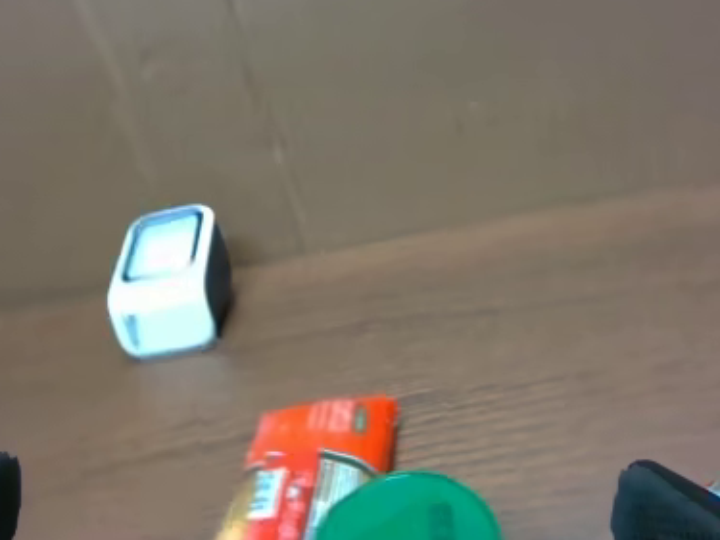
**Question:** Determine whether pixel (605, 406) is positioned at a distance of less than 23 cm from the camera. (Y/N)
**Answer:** N

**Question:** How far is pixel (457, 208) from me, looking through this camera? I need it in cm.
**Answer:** 61.4 cm

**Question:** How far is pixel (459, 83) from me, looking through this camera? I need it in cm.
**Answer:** 56.0 cm

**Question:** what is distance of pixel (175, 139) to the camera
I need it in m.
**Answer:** 0.613 m

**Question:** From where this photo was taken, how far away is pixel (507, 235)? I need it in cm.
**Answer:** 57.5 cm

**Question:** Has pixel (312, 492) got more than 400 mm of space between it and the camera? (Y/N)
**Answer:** N

